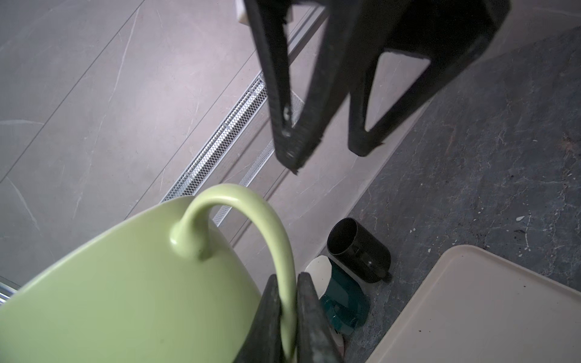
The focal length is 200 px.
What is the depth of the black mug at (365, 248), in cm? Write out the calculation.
True size ~ 7.3 cm
Endpoints: (349, 268), (375, 237)
Apparent size = sqrt((375 - 349)**2 + (268 - 237)**2) = 40 px
Depth = focal length * true size / apparent size = 200 * 7.3 / 40 = 36.5 cm
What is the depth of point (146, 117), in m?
0.511
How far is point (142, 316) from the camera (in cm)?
6.7
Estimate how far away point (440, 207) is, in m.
0.379
